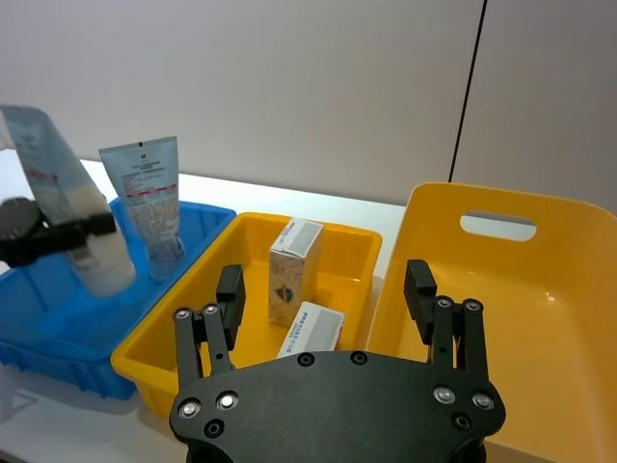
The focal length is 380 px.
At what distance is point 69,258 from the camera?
1.063 ft

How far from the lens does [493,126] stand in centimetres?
48.0

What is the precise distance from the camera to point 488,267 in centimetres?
44.7

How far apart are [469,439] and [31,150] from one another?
332 millimetres

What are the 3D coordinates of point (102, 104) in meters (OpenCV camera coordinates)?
(-0.376, -0.226, 0.679)

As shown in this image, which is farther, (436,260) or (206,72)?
(206,72)

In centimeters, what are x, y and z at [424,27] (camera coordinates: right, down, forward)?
(13.6, -24.0, 44.5)

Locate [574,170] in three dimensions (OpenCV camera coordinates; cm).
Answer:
(33.6, -7.6, 47.7)

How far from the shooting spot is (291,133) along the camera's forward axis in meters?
0.586

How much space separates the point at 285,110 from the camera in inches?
22.30

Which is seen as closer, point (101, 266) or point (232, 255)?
point (101, 266)

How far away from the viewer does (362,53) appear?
48.5 centimetres

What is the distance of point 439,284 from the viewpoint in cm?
44.6

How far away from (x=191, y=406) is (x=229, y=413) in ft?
0.044

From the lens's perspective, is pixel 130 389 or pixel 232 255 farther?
pixel 232 255

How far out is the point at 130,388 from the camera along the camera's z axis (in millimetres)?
331

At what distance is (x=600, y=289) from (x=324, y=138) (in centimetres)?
38.6

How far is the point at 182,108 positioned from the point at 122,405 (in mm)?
466

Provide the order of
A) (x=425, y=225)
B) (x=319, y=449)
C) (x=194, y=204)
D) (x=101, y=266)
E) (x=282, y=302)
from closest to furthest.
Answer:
(x=319, y=449)
(x=101, y=266)
(x=282, y=302)
(x=425, y=225)
(x=194, y=204)

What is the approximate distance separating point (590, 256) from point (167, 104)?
0.627 metres

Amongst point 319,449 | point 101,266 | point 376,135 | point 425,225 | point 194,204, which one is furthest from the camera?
point 376,135

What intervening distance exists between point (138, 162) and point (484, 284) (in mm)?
402

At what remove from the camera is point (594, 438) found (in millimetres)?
292
